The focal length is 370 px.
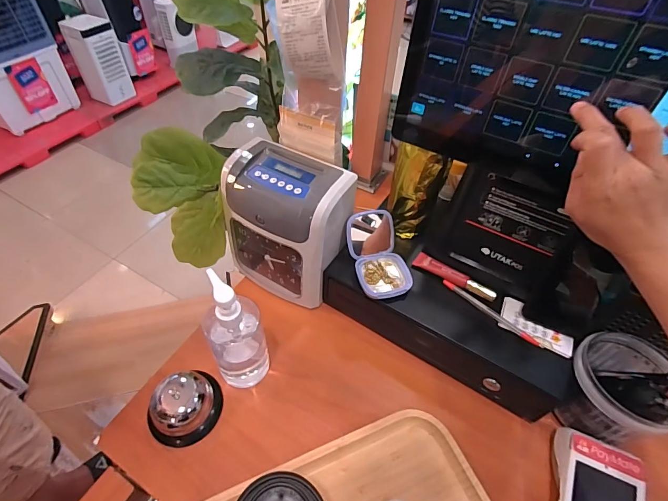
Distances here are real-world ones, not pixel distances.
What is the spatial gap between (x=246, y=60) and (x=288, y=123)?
375mm

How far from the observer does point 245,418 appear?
0.498 metres

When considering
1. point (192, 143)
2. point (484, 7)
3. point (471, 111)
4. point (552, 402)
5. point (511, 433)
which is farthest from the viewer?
point (192, 143)

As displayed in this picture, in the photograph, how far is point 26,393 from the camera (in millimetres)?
1292

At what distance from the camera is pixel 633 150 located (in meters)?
0.304

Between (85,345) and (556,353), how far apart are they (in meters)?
1.688

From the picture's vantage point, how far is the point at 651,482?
472 mm

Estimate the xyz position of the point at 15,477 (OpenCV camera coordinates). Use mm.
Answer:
(-623, 442, 697)

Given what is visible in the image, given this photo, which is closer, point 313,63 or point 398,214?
point 313,63

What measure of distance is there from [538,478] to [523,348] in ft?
0.501

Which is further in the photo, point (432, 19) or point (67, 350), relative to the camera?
point (67, 350)

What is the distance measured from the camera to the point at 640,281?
335 millimetres

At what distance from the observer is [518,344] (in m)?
0.497

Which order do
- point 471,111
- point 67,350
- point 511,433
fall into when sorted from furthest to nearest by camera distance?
1. point 67,350
2. point 511,433
3. point 471,111

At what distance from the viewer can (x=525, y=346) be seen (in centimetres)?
49.7

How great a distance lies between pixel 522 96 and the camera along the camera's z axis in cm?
37.6

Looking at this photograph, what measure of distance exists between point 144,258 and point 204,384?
152.4cm

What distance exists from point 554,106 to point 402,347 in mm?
369

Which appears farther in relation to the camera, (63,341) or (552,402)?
(63,341)

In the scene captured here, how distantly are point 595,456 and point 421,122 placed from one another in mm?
435

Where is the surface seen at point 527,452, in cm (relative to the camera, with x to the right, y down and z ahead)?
(24.5, 25.6, 49.0)

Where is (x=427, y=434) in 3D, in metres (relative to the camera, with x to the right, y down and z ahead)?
(0.116, 0.233, 0.481)

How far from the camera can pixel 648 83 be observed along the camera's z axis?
0.336 meters
